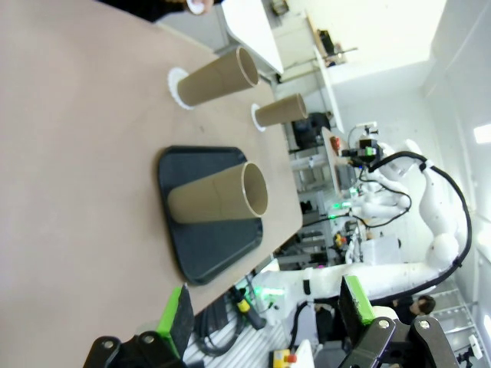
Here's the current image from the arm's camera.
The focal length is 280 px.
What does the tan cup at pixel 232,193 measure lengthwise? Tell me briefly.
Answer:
166 mm end to end.
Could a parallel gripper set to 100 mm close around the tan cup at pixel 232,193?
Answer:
yes
